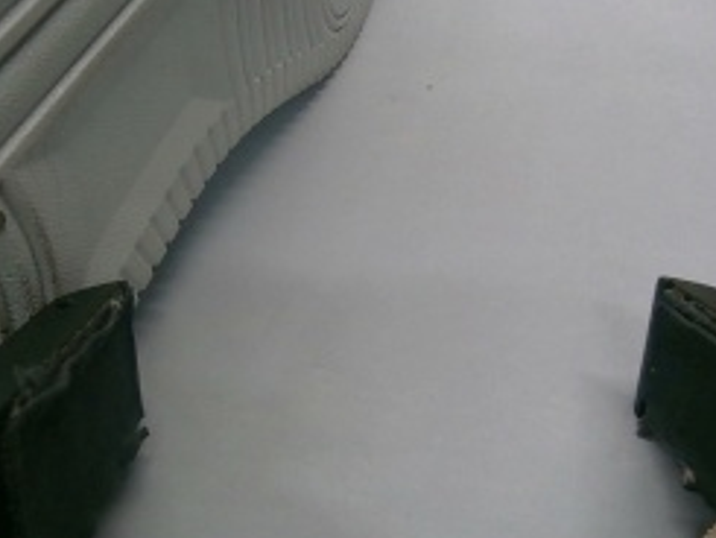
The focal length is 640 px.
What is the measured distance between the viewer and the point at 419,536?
0.090 meters

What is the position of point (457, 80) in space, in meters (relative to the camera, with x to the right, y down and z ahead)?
(0.026, -0.050, 0.170)

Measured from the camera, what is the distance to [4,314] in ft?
0.244

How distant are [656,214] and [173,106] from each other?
98mm

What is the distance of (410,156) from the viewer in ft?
0.489

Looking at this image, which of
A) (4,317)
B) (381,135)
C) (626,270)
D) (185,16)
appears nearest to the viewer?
(4,317)

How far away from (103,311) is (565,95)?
13.2 centimetres

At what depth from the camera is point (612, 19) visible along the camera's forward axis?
0.625 ft

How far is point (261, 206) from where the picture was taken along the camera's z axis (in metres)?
0.138

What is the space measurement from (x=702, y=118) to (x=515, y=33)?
0.058 meters

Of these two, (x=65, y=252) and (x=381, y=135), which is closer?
(x=65, y=252)

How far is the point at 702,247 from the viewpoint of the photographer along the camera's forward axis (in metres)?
0.128

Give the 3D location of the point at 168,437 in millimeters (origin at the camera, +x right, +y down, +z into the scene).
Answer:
(-31, 27, 101)

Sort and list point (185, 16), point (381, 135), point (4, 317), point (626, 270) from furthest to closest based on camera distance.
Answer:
1. point (381, 135)
2. point (626, 270)
3. point (185, 16)
4. point (4, 317)

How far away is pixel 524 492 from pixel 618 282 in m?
0.048

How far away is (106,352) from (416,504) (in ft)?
0.164

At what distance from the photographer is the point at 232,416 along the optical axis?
104mm

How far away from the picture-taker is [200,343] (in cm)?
11.4

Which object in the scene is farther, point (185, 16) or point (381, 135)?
point (381, 135)

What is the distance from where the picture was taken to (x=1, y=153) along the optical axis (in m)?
0.072

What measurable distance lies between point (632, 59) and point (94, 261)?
0.151 meters

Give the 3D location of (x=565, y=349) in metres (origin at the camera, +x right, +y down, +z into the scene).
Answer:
(0.036, 0.014, 0.112)

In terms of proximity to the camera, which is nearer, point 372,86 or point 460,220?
point 460,220
